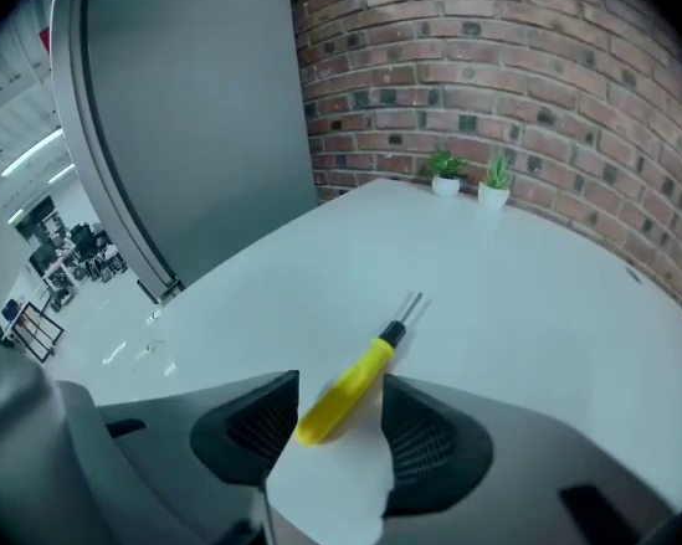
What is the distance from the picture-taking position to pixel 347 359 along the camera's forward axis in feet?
0.427

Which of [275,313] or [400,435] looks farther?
[275,313]

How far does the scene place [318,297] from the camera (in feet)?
0.593

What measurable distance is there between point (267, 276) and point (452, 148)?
48.5 centimetres

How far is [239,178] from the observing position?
1.222ft

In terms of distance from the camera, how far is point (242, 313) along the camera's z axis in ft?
0.561

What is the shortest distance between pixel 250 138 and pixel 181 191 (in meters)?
0.195

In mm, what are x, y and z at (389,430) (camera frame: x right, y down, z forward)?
(26, 83, 78)

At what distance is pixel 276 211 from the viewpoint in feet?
1.629

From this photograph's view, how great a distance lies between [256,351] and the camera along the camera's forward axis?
139 mm

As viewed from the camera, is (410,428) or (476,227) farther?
(476,227)

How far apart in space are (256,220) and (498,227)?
0.522 m

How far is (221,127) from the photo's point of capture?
11.61 inches

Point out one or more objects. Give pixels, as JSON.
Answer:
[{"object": "brick wall", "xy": [537, 85]}]

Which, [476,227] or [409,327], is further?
[476,227]

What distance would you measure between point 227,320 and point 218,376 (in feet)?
0.189

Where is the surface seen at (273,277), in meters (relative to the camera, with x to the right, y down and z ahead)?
(-0.077, 0.005, 0.209)

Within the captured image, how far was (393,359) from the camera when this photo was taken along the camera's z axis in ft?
0.415
